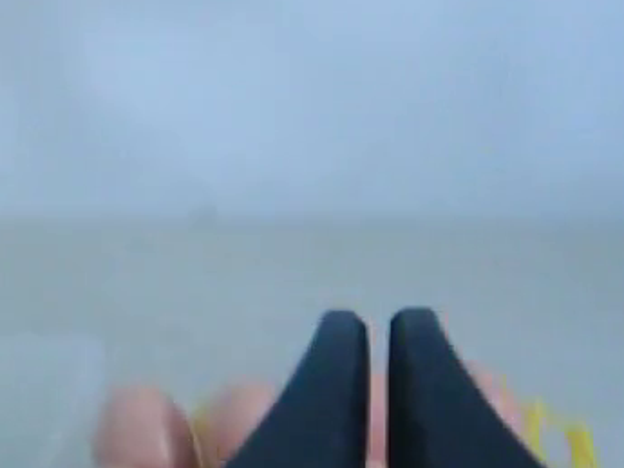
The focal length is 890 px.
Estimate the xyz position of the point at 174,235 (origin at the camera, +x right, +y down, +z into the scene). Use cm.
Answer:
(-9.3, 0.0, 62.4)

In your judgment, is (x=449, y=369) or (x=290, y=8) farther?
(x=290, y=8)

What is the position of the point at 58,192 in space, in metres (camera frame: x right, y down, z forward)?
(-0.176, -0.030, 0.644)

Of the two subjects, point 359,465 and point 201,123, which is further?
point 201,123

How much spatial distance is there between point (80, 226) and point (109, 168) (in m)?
0.048

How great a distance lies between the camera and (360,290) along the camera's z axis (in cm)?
55.6

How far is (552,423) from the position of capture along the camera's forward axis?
0.454 meters

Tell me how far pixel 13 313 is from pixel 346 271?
202mm

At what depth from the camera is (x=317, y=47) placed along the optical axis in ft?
1.823

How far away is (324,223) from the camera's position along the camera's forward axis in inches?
24.48

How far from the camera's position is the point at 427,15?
0.534 m

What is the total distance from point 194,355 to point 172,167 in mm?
154

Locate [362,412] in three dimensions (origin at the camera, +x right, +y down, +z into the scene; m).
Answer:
(0.005, 0.018, 0.093)

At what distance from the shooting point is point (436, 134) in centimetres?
58.3

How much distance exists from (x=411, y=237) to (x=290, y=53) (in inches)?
5.81

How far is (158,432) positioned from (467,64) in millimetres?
298

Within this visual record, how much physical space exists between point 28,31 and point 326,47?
0.188 m

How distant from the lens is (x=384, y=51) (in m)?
0.552

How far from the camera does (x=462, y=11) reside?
530 millimetres

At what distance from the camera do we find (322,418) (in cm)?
9.0
